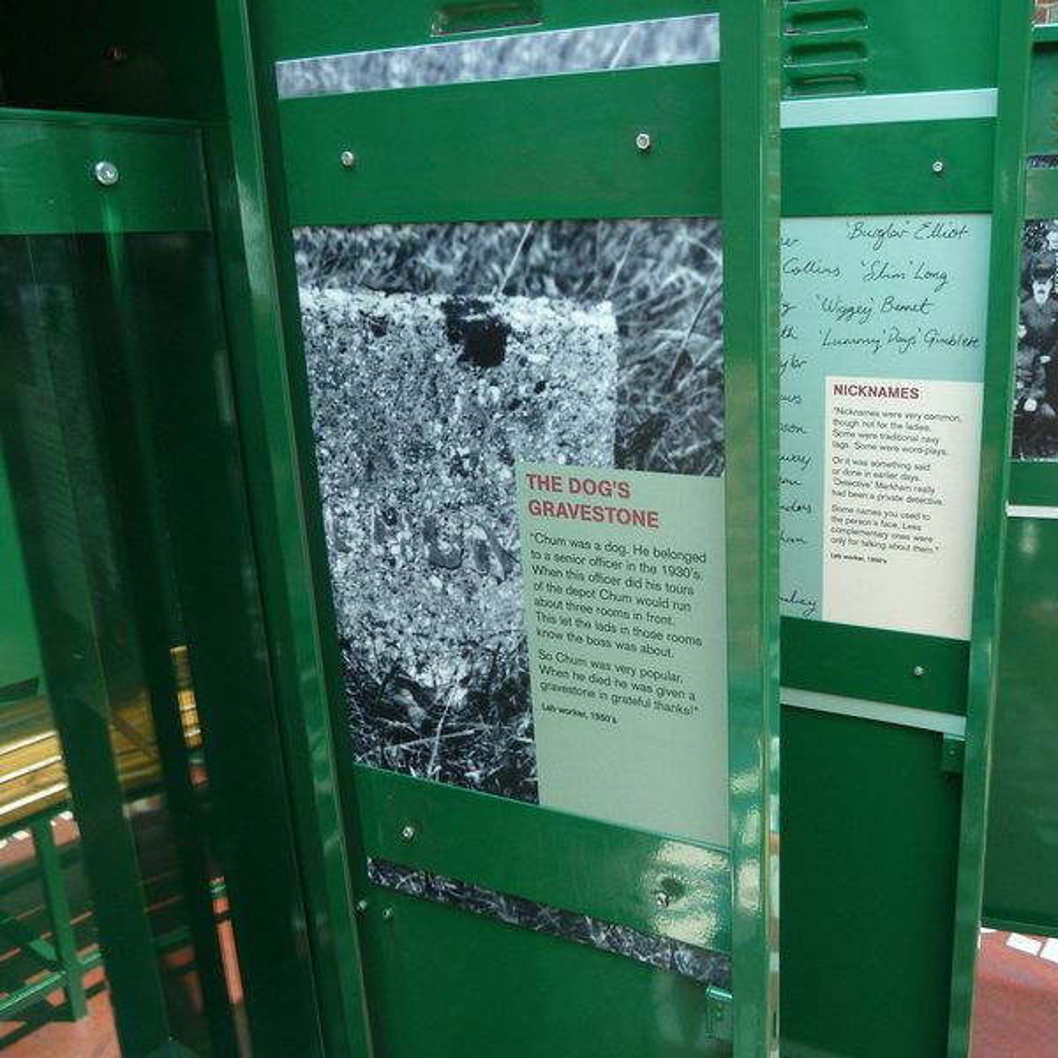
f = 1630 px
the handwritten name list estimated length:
0.4 metres
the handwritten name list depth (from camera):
1.6 metres
